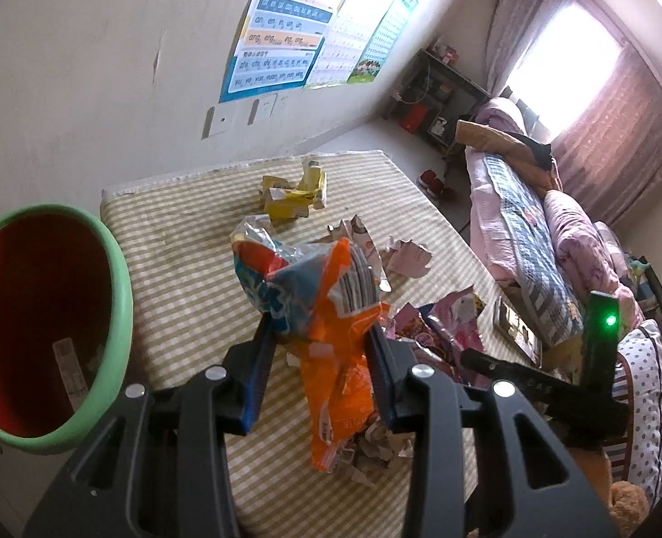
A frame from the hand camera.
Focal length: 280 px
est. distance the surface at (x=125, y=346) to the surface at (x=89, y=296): 15.2 centimeters
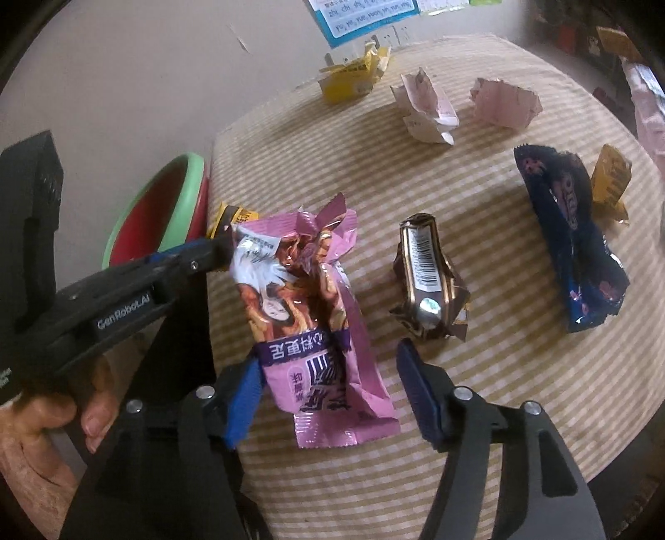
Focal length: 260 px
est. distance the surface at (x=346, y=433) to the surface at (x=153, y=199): 46.3 centimeters
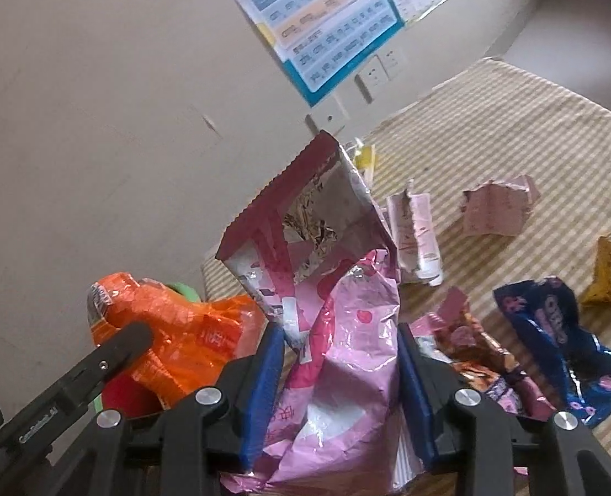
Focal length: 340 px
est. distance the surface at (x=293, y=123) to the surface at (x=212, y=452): 71.5 centimeters
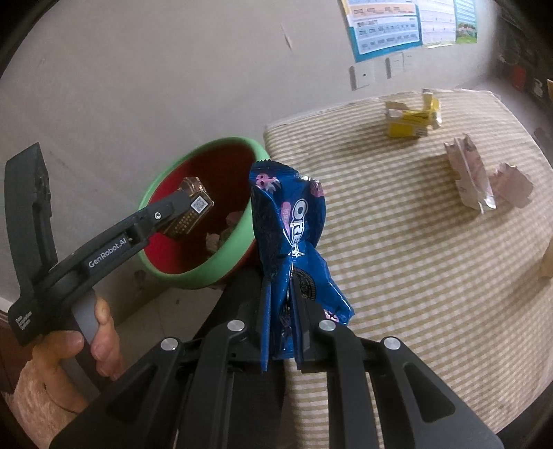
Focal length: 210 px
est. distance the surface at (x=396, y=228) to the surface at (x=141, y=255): 33.9 centimeters
